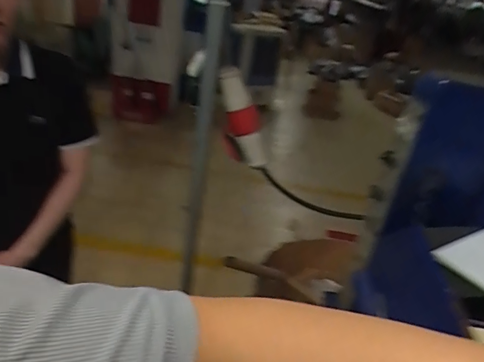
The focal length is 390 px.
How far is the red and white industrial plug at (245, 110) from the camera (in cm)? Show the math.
Edge pixels: (232, 66), (249, 166)
Physical span ~ 22.4 cm
Apparent span = sqrt((249 - 232)**2 + (166 - 66)**2) = 101 px
Distance = focal length * physical span / apparent span = 390 * 22.4 / 101 = 86.5 cm
